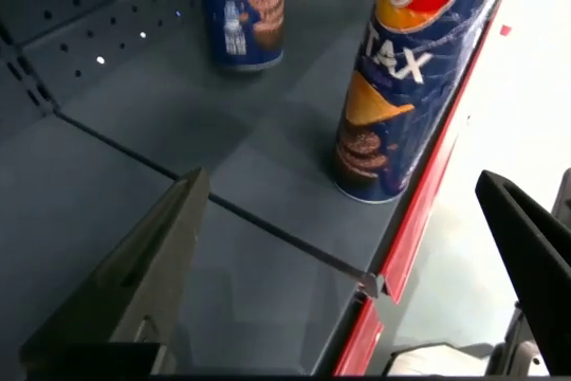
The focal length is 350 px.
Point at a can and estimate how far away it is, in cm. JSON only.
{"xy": [421, 32], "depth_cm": 15.4}
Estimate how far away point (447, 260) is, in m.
1.215
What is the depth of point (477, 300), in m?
1.134
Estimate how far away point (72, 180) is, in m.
0.248
